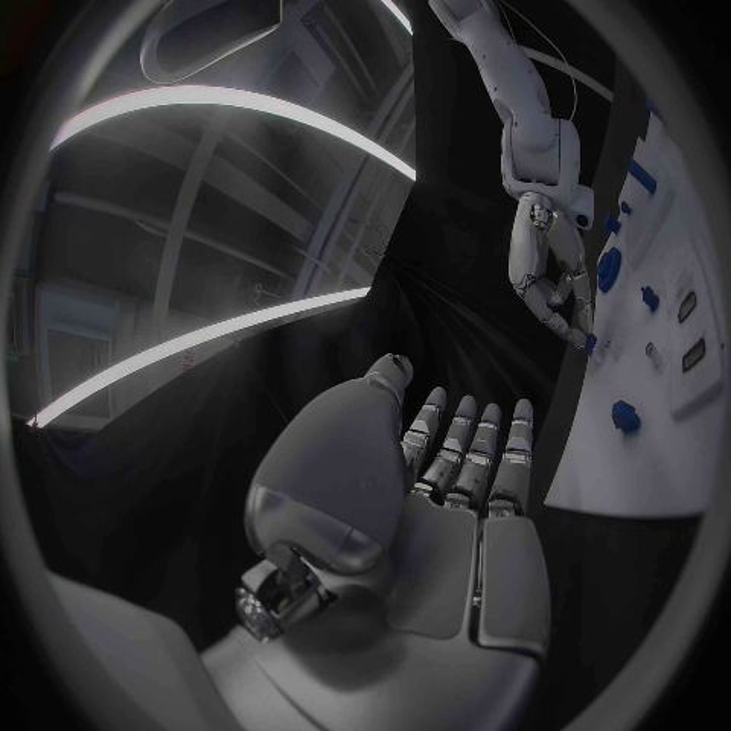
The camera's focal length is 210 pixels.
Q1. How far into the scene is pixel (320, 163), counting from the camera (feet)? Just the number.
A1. 6.8

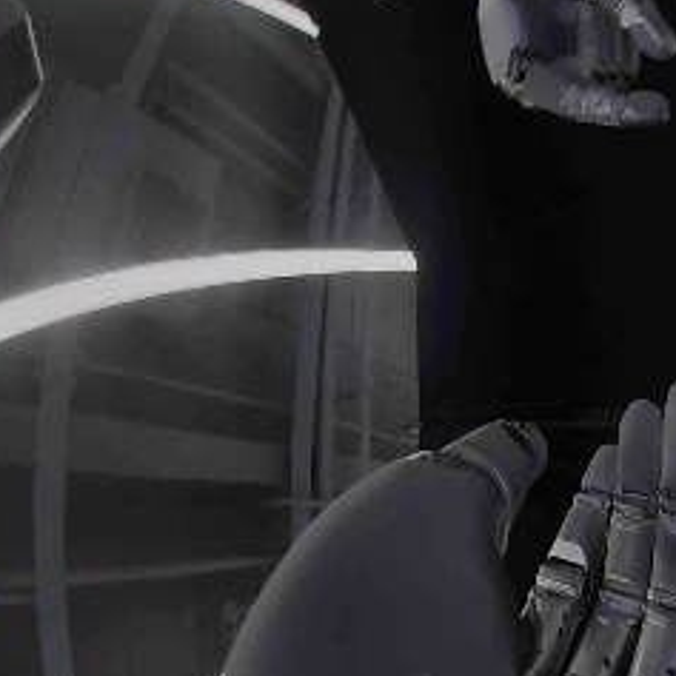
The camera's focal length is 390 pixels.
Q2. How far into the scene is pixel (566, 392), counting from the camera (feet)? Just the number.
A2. 3.7

